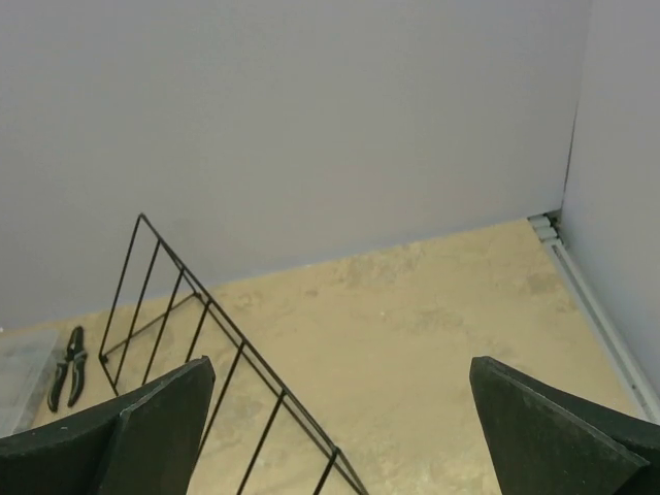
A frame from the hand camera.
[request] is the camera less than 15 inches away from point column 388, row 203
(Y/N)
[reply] N
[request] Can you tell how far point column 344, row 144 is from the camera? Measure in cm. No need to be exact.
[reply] The range from the camera to point column 344, row 144 is 68 centimetres.
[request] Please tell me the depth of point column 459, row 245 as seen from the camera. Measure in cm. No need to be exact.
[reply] The z-distance from the camera to point column 459, row 245 is 78 centimetres.
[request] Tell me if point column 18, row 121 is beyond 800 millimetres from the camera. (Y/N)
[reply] N
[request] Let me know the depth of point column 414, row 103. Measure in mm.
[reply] Relative to the camera, point column 414, row 103 sits at a depth of 642 millimetres.
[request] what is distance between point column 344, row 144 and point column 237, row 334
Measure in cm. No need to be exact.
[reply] The straight-line distance between point column 344, row 144 and point column 237, row 334 is 35 centimetres.
